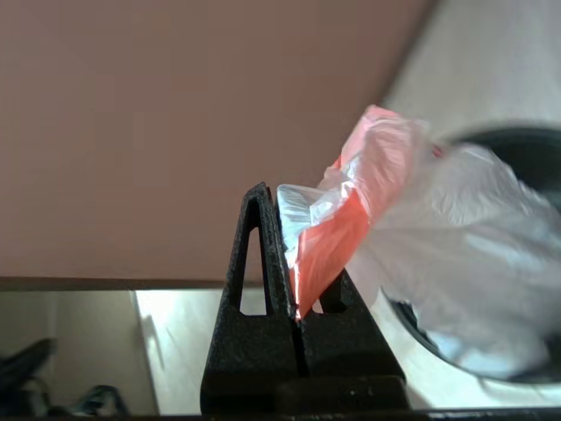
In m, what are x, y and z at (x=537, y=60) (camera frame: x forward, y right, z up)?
(0.661, 0.420, 0.247)

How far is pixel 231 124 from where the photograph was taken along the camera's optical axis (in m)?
0.620

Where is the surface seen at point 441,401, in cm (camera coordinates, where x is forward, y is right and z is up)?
(66.1, 26.9, -32.3)

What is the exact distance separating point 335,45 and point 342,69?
0.053m

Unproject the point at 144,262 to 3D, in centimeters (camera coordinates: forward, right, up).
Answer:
(64.6, -24.0, -9.2)

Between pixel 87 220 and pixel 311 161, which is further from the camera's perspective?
pixel 311 161

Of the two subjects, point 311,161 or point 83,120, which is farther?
point 311,161

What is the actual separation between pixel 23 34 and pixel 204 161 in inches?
11.88

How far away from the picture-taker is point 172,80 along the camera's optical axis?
1.693 feet

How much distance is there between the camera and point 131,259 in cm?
62.4

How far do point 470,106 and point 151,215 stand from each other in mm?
597

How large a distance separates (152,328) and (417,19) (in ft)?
3.753

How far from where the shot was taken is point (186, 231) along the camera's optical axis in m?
0.675

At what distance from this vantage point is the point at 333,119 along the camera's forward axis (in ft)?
2.514

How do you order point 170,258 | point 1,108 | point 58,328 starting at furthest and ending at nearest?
point 58,328 → point 170,258 → point 1,108

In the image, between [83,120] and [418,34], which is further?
[418,34]

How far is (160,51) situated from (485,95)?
56.0 centimetres

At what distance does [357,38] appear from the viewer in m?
0.694

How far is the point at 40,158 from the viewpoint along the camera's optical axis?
455mm

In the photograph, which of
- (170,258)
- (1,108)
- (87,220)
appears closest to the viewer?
(1,108)

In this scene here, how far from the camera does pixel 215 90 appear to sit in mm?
568

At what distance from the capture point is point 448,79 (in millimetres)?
744

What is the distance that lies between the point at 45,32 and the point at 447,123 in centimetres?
66.0
